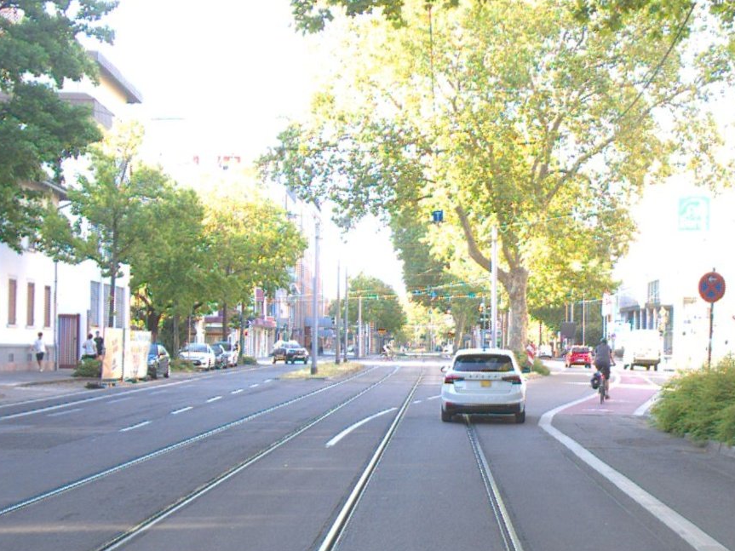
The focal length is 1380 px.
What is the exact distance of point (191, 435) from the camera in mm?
22582

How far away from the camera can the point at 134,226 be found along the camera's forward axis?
187 ft

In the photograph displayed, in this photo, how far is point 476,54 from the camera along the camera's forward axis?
5920 cm

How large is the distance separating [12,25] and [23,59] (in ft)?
6.76

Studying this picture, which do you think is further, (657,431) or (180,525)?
(657,431)

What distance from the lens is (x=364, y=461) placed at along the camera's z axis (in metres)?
17.9

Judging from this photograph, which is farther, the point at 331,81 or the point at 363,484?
the point at 331,81

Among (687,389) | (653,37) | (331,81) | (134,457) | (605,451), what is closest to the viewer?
(134,457)

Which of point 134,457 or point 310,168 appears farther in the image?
point 310,168

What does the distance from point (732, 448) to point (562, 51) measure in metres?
43.7

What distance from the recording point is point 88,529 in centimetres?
1122

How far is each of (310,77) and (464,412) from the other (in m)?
41.8

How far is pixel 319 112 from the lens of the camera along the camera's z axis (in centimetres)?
6597

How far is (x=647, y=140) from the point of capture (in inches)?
2581

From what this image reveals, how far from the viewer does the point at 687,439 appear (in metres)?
22.7

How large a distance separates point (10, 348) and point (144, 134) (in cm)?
1019

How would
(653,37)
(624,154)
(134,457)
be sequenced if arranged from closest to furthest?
(134,457) < (653,37) < (624,154)

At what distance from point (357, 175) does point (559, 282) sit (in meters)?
15.7

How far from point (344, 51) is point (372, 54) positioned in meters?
11.7

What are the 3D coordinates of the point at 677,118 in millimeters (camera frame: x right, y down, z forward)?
(15540, -7505, 68443)

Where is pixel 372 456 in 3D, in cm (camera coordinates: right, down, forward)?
(7, 234, 1865)

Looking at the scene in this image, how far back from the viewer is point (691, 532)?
11.1m

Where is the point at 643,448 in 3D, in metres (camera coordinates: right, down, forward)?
(4.21, 2.51, 20.70)
